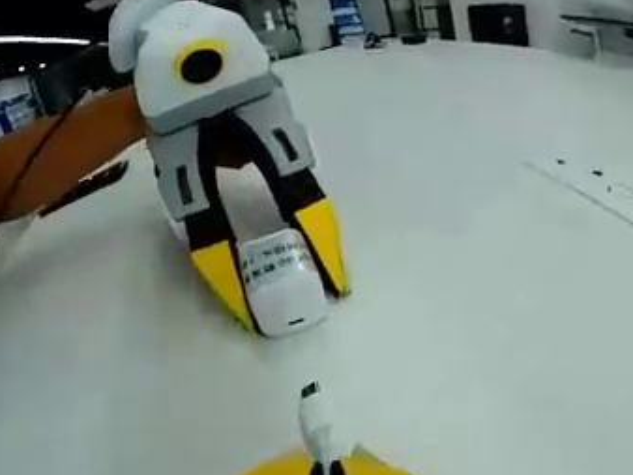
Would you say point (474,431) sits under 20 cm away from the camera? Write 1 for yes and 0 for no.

1

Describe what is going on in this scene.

A gripper with yellow-tipped jaws is holding a small white device over a white table. Another gripper's yellow tips are at the bottom edge, with a white cable connector held there. Part of a person's arm shows on the left, and the background looks like a workroom.

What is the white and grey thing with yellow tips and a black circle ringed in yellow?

A gripper

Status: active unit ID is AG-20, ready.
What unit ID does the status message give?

AG-20

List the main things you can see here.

Grippers, white device, cable connector, white table, arm

